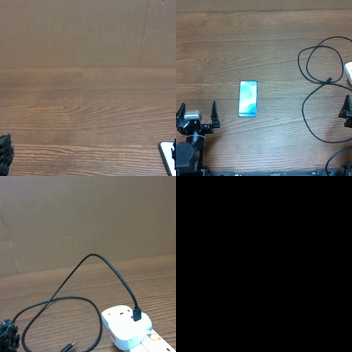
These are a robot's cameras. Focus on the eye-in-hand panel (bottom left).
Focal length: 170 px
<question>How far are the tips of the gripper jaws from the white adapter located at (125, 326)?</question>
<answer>About 189 millimetres.</answer>
